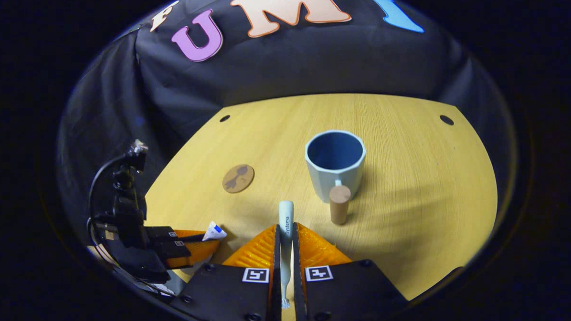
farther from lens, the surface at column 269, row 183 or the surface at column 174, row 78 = surface at column 174, row 78
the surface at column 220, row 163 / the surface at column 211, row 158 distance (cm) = 6.2
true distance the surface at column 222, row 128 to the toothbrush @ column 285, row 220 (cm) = 54.7
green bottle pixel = Not in view
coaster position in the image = column 237, row 178
